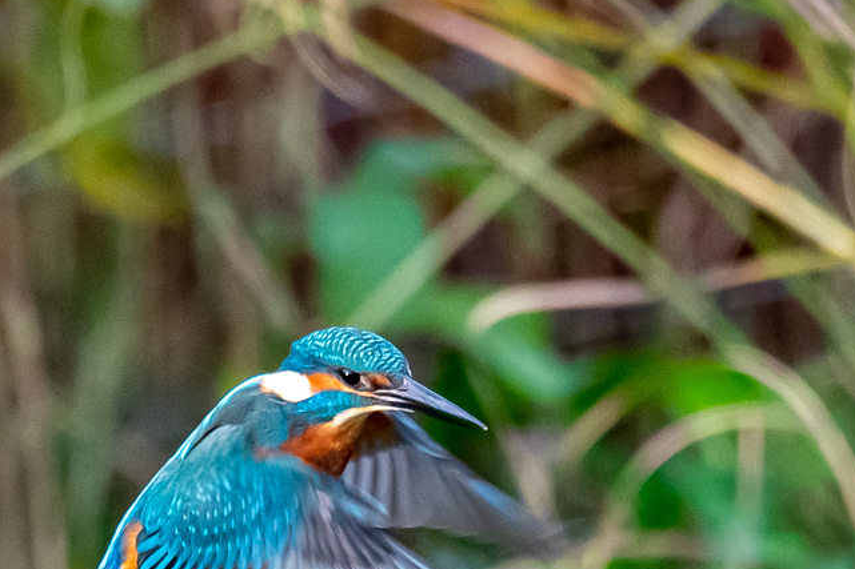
Looking through the camera, the kingfisher near (318, 521) is about 1.033 meters away.
